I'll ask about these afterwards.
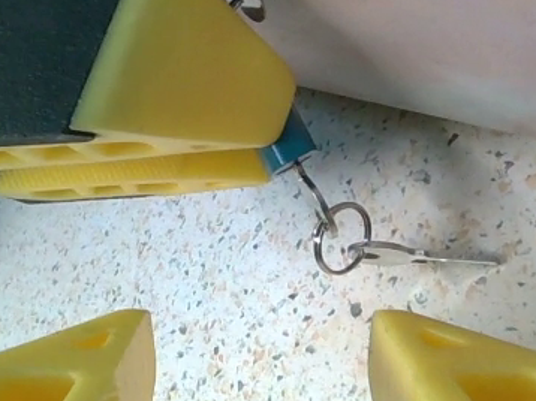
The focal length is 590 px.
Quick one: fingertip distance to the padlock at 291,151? 1.4 inches
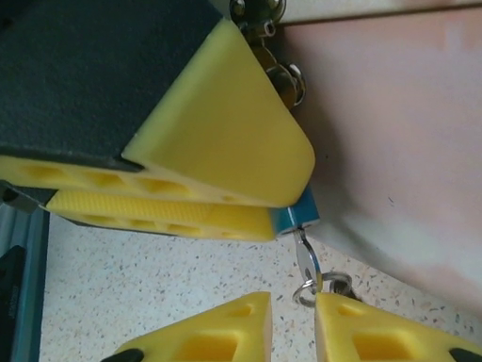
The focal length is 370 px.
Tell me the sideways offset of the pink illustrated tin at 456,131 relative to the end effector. right 1.3 inches
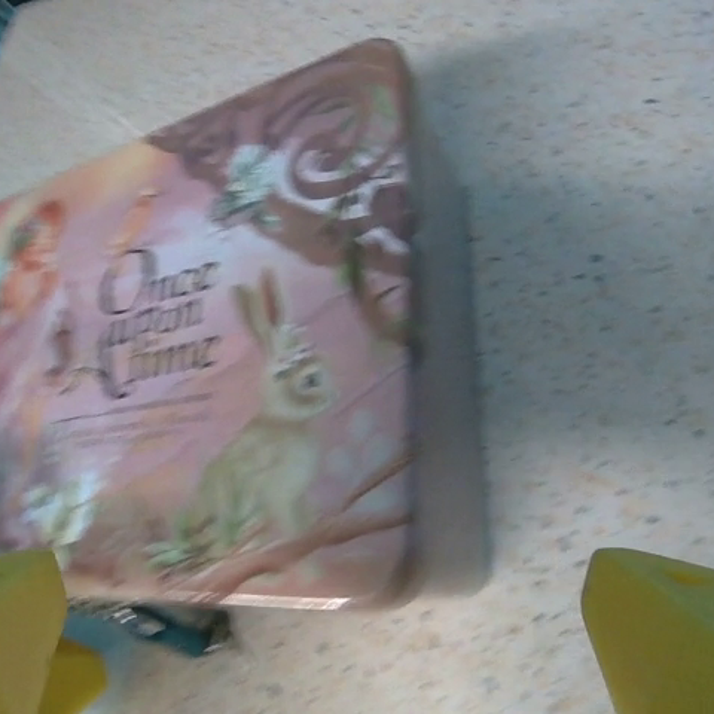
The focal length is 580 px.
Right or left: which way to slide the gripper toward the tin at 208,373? left
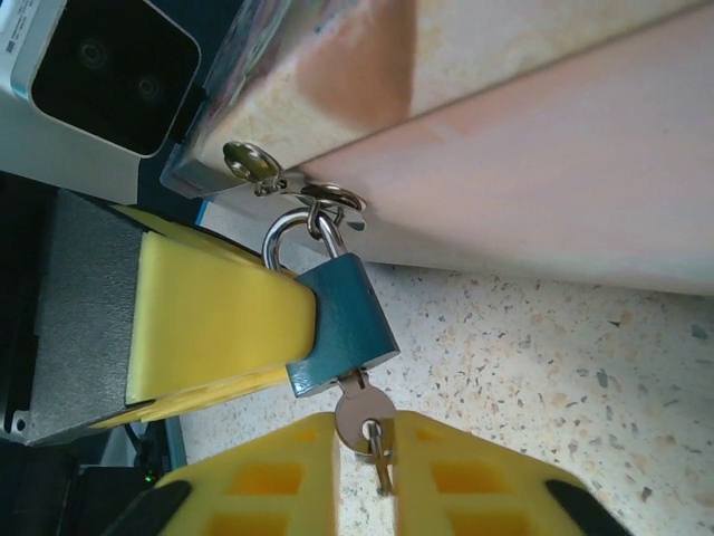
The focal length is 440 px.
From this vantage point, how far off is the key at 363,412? 3.6 inches
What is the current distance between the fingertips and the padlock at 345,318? 1.0 inches
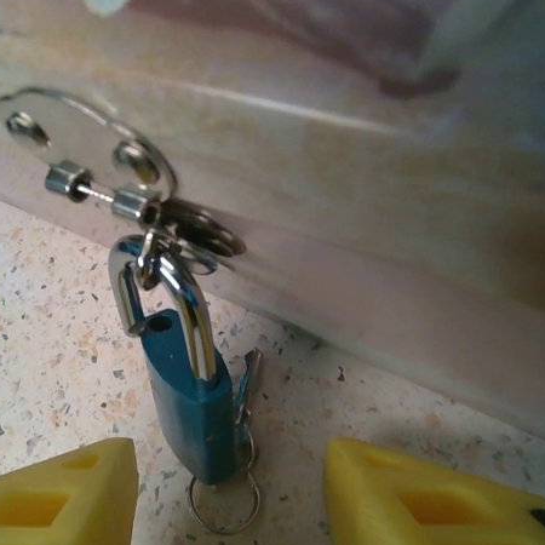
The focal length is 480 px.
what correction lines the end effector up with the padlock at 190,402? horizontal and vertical left 0.3 inches, then up 0.8 inches
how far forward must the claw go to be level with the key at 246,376 0.9 inches
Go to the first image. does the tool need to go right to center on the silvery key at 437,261 yes
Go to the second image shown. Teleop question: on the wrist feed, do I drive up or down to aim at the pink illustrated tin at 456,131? up
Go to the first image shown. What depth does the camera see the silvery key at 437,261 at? 5.2 inches
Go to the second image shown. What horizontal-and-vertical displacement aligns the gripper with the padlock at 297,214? right 0.0 inches, then up 0.9 inches
